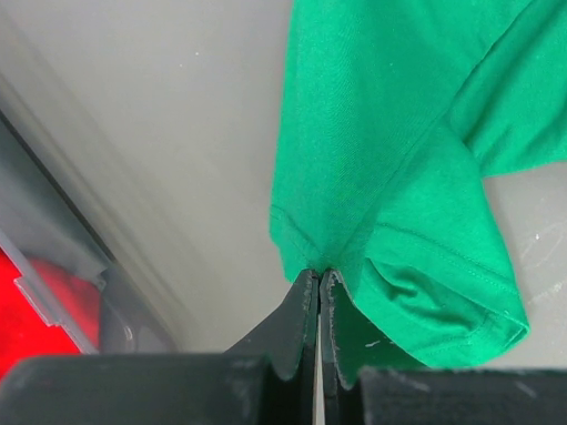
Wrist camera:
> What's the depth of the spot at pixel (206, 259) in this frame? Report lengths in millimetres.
320 mm
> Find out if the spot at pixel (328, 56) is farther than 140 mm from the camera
yep
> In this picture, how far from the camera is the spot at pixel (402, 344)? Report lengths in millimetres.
265 mm
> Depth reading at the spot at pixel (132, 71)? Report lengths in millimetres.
319 mm
